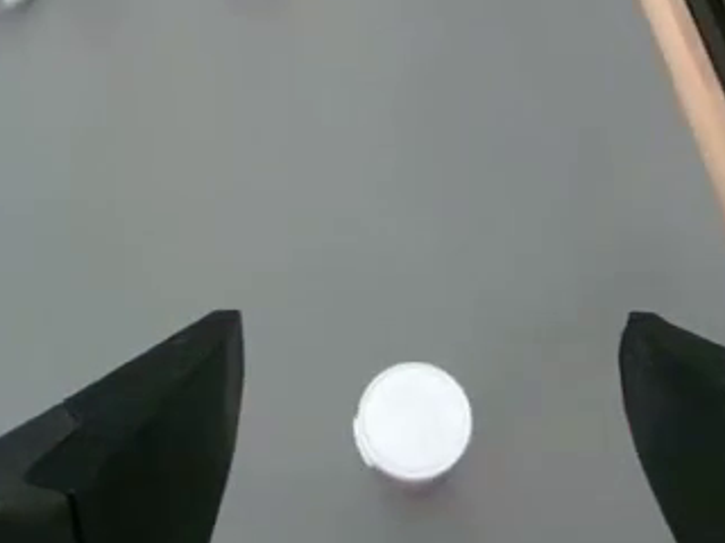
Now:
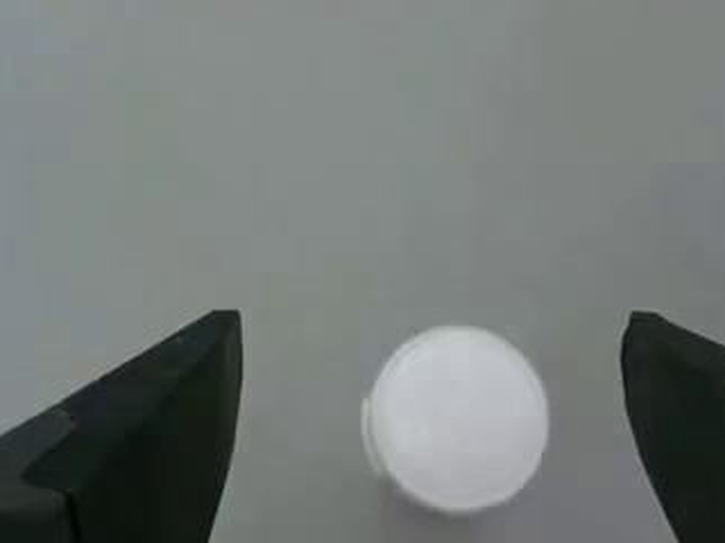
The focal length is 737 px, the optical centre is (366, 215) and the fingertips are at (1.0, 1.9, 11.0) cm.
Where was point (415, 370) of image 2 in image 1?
[383, 394]
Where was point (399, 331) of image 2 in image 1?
[365, 370]
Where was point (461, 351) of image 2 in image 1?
[412, 380]
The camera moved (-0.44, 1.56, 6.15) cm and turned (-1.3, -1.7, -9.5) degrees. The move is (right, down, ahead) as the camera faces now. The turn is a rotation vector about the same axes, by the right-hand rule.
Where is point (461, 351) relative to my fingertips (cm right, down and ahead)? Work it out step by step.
Match in image 1: (412, 380)
Lens distortion: small
With the camera's turn undone = (412, 380) rotated by (1.3, 1.7, 9.5) degrees = (407, 370)
Shift in x = 407 - 461 = -54 px
Pixels from centre = 407 - 366 = 41 px
Depth = (focal length * move right - pixels from centre * move ahead) / shift = (737 * (-0.44) - 41 * 6.15) / (-54) = (-324.28 - 252.15) / (-54) = -576.43 / (-54) = 10.7 cm
Right of the camera = (x - centre x) * depth / focal length = (461 - 366) * 10.7 / 737 = 1.4 cm
Down from the camera = (y - centre y) * depth / focal length = (351 - 215) * 10.7 / 737 = 2.0 cm
From the fingertips = (right, down, depth) - fingertips = (1.4, 2.0, 10.7) - (1.0, 1.9, 11.0) = (0.4, 0.1, -0.3) cm
Is that point where the fingertips would close? yes
